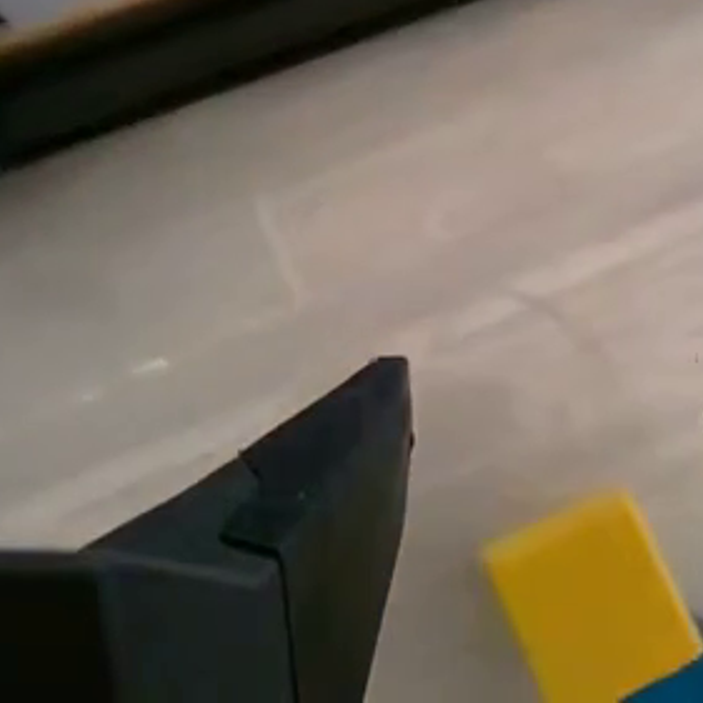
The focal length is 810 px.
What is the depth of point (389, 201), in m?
0.190
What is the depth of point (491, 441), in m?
0.180
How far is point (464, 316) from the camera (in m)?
0.185
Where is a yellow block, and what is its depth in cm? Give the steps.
Position in the image: (589, 591)
Edges: (520, 637), (667, 567)
Size in the image = √((667 − 520)² + (637 − 567)²) = 163 px
Real size ≈ 2.9 cm
Depth = focal length × real size / size in the image = 810 × 2.9 / 163 = 14.4 cm
